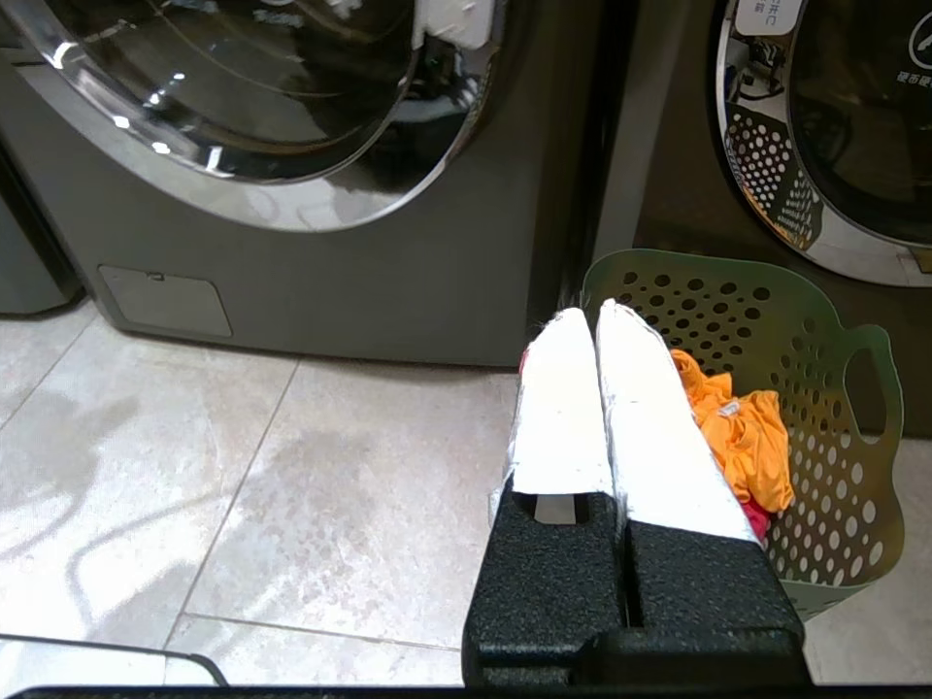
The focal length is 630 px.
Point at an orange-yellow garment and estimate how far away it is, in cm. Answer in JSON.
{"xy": [744, 430], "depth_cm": 71.2}
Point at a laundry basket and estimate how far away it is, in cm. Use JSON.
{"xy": [739, 312], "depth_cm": 76.3}
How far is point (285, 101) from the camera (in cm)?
66.1
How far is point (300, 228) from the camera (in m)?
0.756
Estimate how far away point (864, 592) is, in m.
0.797
